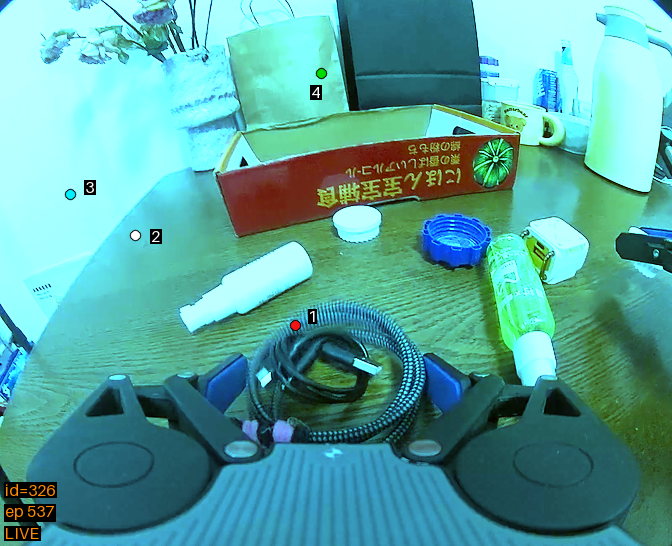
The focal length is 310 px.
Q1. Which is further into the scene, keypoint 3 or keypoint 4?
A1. Keypoint 3.

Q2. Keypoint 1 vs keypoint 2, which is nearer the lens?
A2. Keypoint 1.

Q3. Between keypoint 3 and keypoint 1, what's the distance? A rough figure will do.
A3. 33 in.

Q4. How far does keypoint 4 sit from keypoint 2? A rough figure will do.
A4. 17 in.

